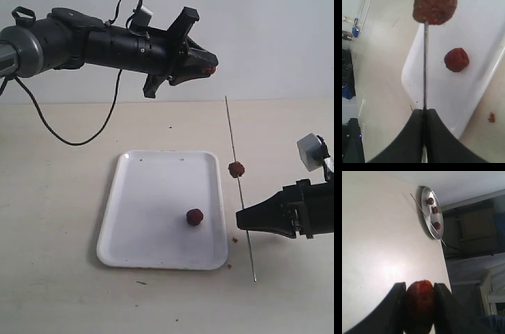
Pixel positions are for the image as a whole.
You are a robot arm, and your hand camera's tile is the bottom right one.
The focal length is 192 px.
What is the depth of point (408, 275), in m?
0.51
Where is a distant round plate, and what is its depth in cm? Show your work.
Location: (431, 219)
Endpoints: (423, 189), (441, 237)
Size in the image = sqrt((441 - 423)**2 + (237 - 189)**2) = 51 px
Physical size ~ 20.3 cm
Distance = focal length * physical size / size in the image = 192 * 20.3 / 51 = 76.4 cm
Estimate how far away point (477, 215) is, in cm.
340.2
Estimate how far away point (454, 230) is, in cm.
351.8
